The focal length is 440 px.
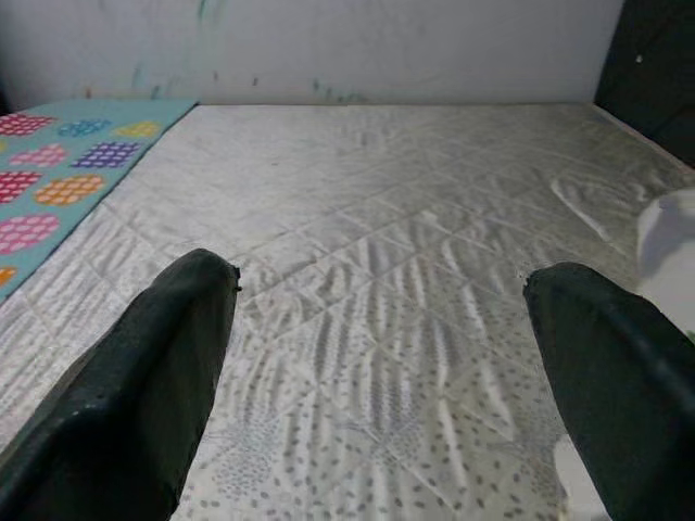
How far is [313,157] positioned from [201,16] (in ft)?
1.866

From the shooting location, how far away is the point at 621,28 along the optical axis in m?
1.125

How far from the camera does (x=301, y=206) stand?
80.3cm

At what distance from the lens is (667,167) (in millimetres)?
920

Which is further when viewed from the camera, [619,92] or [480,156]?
[619,92]

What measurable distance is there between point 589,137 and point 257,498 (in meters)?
1.066

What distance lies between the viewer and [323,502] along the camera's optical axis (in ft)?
1.259

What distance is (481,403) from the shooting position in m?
0.462

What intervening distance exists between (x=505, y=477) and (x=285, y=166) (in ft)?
2.378

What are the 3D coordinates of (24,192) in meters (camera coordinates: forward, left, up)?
(0.853, 0.625, 0.131)

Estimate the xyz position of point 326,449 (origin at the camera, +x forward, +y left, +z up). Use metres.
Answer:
(0.423, 0.020, -0.182)

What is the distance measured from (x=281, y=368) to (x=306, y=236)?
10.80 inches

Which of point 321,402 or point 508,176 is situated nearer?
point 321,402

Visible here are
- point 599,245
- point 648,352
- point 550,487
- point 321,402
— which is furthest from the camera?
point 599,245

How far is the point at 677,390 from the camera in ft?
0.203

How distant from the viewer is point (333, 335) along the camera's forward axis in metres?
0.542

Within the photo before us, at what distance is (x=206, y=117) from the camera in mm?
1192

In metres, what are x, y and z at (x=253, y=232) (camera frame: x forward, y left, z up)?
(0.735, 0.156, 0.044)

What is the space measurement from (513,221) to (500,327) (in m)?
0.271

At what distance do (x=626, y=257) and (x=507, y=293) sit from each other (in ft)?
0.738

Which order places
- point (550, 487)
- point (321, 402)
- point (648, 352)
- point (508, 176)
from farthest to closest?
point (508, 176)
point (321, 402)
point (550, 487)
point (648, 352)

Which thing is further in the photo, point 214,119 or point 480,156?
point 214,119

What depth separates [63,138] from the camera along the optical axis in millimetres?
1055
